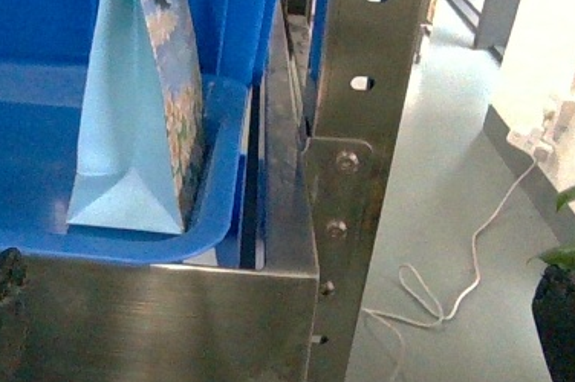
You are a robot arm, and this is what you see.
(1) In the left-right direction, how far is the steel post at pixel (376, 58) from the fingers?
Solution: 6.5 cm to the right
(2) What's the forward offset of the steel post at pixel (376, 58) from the fingertips along the tool axis?
Solution: 22.1 cm
